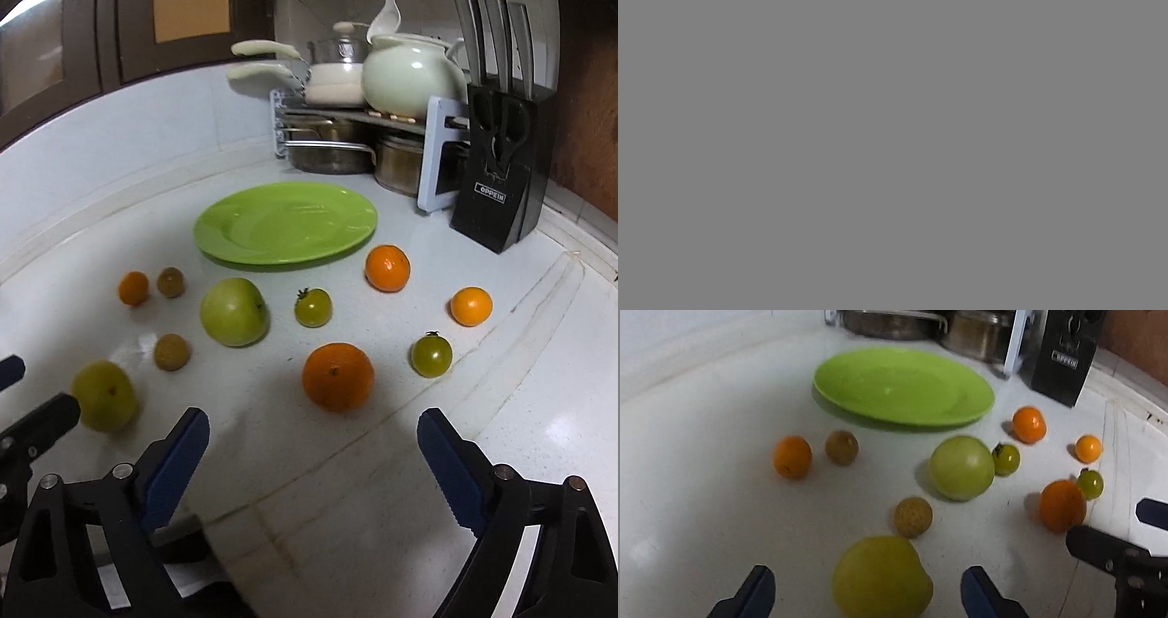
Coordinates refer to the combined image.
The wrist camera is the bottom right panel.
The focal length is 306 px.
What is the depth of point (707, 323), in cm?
41.7
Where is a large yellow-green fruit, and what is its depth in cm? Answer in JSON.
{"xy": [881, 583], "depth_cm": 13.3}
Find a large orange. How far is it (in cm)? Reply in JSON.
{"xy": [1063, 506], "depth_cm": 19.3}
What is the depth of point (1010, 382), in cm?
42.9
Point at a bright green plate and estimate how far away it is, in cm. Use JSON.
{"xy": [904, 387], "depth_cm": 36.9}
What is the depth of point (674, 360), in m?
0.395
